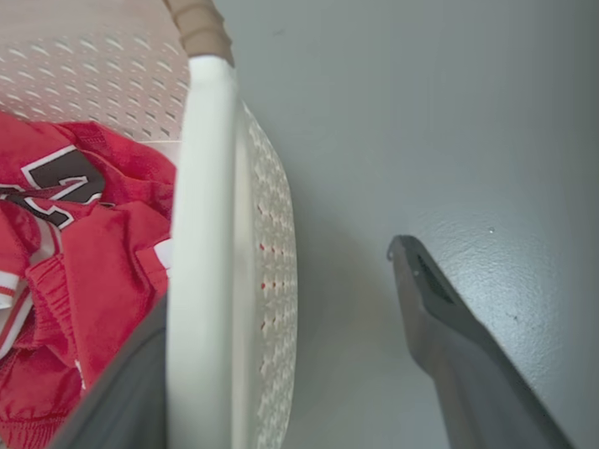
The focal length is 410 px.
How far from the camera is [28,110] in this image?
17.1 cm

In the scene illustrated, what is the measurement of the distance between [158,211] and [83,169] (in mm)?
38

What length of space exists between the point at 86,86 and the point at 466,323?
15.7 centimetres

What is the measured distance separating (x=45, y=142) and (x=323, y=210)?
0.406ft

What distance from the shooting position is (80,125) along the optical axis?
178 mm

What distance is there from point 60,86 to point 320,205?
0.117 m

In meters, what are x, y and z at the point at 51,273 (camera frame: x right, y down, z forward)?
(-0.093, 0.018, 0.153)

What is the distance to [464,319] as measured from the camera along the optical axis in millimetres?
79

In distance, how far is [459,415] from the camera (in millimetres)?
70

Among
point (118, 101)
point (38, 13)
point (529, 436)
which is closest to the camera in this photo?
point (529, 436)

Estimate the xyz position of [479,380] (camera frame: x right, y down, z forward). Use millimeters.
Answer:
(30, 26, 69)

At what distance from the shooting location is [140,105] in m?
0.166

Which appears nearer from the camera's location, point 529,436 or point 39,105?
point 529,436

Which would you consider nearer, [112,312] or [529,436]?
[529,436]

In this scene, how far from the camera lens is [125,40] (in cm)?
13.2

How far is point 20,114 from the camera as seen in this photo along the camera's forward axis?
0.173 meters

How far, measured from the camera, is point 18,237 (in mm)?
162

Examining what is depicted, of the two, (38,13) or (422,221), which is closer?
(38,13)

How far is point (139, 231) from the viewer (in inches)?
6.54

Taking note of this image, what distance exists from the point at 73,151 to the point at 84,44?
0.181 ft

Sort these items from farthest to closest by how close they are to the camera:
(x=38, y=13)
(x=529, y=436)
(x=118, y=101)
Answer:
(x=118, y=101) > (x=38, y=13) > (x=529, y=436)

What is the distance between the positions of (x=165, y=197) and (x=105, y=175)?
0.094 feet

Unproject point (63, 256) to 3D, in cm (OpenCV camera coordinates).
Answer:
(-8.8, 1.2, 15.2)
